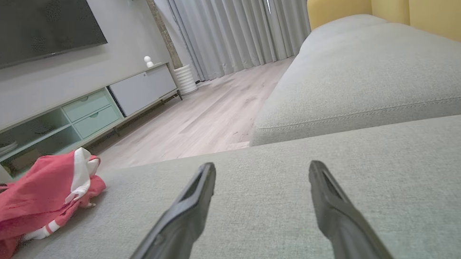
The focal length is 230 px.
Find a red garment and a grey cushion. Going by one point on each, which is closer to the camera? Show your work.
Red garment: pixel (29, 210), depth ≈ 27.4 cm
Grey cushion: pixel (377, 73), depth ≈ 50.1 cm
Comparison: 27.4 < 50.1
Closer: red garment
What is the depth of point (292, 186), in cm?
23.1
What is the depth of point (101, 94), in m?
2.030
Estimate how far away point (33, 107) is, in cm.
181.1
